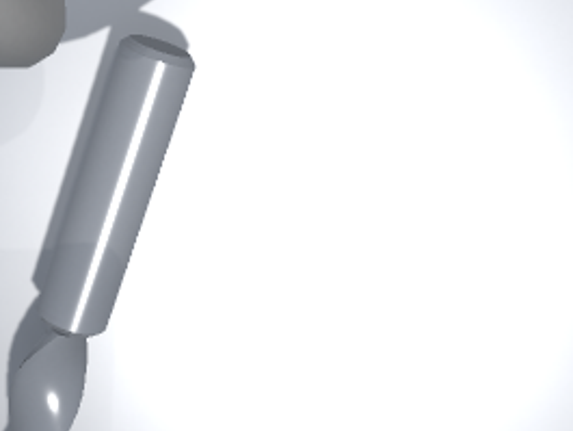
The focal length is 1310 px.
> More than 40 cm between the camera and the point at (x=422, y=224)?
no
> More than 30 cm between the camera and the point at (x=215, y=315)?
no
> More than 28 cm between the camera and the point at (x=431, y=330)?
no
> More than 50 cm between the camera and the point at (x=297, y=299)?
no
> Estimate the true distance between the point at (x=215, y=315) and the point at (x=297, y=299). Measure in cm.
Straight line: 1.4 cm.
